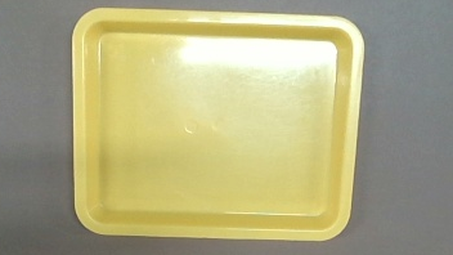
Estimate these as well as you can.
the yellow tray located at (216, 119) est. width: 33.2cm.
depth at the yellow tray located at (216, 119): 60.8cm.
